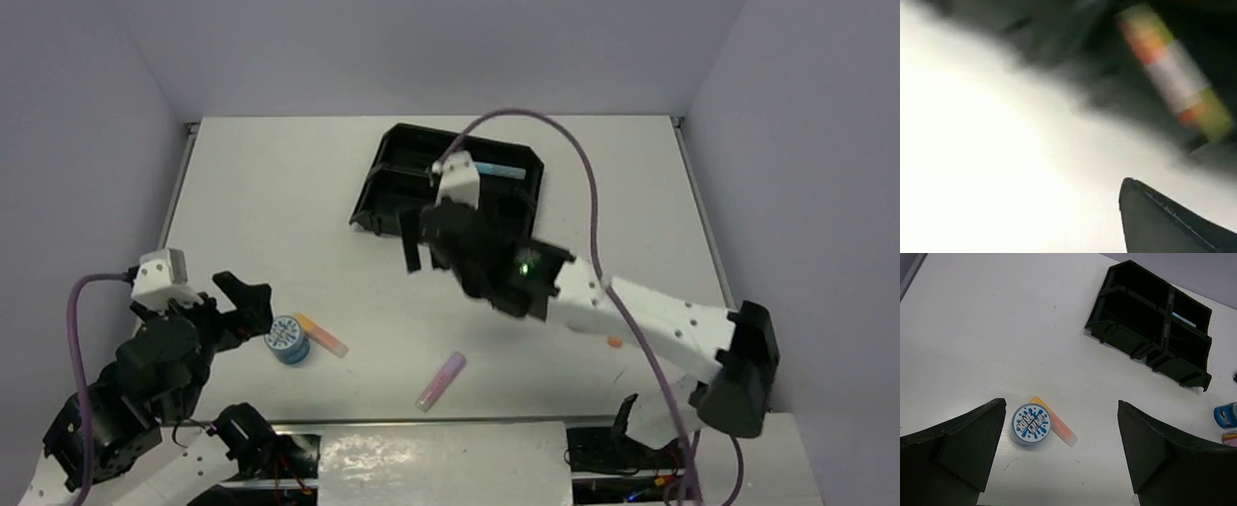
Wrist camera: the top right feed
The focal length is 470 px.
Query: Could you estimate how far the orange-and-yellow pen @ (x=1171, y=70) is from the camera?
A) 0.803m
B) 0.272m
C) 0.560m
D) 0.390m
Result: D) 0.390m
